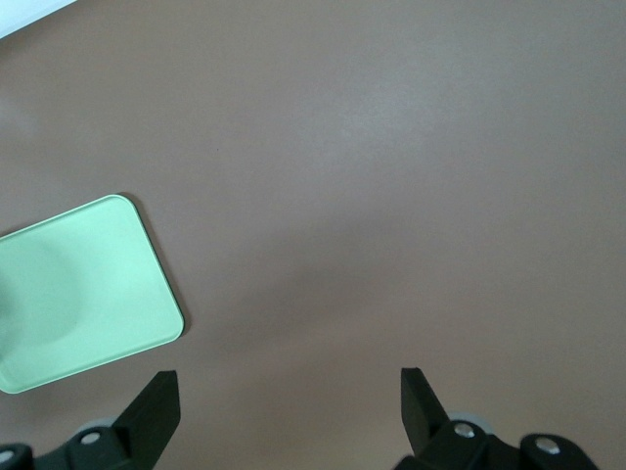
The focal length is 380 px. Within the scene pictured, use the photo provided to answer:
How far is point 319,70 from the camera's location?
1.857 feet

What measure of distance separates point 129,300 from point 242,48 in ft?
1.48

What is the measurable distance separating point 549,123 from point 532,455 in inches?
23.31

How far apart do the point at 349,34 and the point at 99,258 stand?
1.775 ft

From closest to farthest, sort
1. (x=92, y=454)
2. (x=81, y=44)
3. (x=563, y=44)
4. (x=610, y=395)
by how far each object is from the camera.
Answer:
(x=92, y=454)
(x=563, y=44)
(x=81, y=44)
(x=610, y=395)

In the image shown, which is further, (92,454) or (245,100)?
(245,100)

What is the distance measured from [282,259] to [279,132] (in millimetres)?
202

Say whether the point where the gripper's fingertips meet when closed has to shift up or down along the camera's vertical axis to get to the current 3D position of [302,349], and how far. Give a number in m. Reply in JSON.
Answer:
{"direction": "down", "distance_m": 0.131}

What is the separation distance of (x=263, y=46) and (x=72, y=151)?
0.35 m

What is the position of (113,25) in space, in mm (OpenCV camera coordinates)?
(-309, -323, 575)

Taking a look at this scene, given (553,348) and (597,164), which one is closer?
(597,164)

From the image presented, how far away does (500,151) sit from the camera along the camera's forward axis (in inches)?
22.36

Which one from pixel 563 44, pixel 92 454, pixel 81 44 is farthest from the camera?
pixel 81 44

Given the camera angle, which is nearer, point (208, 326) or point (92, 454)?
point (92, 454)

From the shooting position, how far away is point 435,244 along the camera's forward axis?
59.8 cm

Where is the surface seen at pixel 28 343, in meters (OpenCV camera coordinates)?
(-0.513, 0.191, 0.671)

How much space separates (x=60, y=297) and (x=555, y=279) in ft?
2.71

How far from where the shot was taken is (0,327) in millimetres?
669

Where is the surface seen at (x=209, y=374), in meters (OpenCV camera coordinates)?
(-0.186, 0.243, 0.663)

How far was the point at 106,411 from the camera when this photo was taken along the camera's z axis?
27.18 inches

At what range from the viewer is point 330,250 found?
61.1 cm

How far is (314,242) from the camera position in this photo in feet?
2.00

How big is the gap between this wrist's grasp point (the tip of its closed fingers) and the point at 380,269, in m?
0.46

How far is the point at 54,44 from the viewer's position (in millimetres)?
585

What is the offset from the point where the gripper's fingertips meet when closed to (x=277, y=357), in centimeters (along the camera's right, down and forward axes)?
(-5.5, 14.8, 48.5)

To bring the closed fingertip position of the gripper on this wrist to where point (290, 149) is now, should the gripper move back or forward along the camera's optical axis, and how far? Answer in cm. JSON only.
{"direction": "forward", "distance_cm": 42.5}

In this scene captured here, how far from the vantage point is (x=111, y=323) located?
25.79 inches
